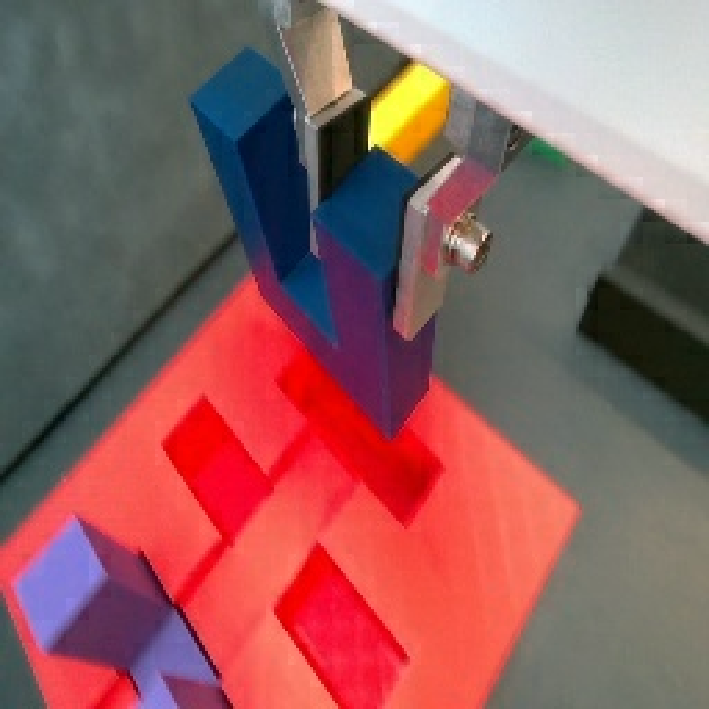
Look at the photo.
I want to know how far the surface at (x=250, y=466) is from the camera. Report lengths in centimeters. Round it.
29
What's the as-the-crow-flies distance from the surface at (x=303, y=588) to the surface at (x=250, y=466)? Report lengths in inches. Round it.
3
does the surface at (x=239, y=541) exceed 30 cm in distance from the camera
nope
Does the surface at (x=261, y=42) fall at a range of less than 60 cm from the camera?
yep
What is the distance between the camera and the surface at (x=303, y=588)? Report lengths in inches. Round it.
10
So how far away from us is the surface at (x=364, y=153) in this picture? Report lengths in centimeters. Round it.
14
